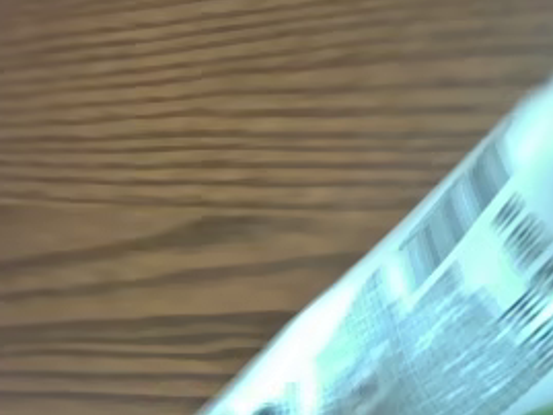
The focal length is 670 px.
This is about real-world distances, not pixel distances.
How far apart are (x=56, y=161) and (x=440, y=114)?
125mm

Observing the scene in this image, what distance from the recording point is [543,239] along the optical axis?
0.091m

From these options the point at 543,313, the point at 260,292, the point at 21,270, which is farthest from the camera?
the point at 21,270

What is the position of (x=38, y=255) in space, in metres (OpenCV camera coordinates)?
(-0.072, 0.015, 0.222)

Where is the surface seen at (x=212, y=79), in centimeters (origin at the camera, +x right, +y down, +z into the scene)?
(-1.6, -3.4, 18.1)

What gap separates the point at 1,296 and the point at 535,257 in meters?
0.189

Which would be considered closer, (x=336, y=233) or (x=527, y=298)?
(x=527, y=298)

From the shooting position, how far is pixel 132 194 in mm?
198

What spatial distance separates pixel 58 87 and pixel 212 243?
76 mm

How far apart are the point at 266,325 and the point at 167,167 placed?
0.173 feet

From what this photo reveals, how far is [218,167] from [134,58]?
0.044 m

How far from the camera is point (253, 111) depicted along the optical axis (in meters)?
0.174

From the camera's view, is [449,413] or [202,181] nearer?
[449,413]

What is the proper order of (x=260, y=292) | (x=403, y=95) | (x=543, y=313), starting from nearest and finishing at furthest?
1. (x=543, y=313)
2. (x=403, y=95)
3. (x=260, y=292)

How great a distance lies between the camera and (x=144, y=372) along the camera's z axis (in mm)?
195

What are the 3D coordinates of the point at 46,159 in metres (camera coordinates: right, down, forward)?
(-0.069, -0.015, 0.220)

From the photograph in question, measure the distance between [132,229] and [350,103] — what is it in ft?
0.252

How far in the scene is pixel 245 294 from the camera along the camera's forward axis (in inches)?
6.87

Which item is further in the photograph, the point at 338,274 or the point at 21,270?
the point at 21,270

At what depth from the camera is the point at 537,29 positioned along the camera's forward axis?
0.131 meters

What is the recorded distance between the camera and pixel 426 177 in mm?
145

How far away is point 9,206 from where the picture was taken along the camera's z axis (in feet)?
0.754

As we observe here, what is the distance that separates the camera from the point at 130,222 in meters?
0.199
